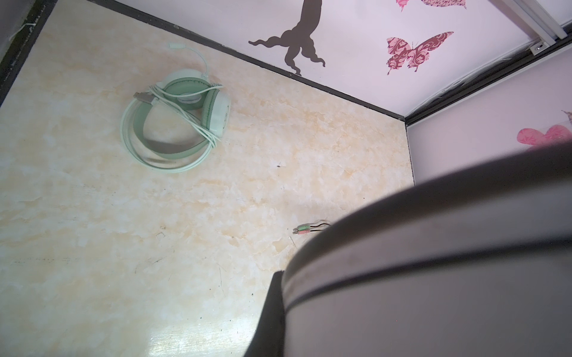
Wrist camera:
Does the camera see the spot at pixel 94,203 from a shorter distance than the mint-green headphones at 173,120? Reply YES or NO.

YES

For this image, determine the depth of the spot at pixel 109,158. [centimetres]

Approx. 40.1 cm

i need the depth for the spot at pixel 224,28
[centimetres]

Approx. 56.0 cm

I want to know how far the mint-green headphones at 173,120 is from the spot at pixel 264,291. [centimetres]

Approx. 42.7 cm

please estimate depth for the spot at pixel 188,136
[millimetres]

Approx. 474 mm

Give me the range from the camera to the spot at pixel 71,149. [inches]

Approx. 15.0 in

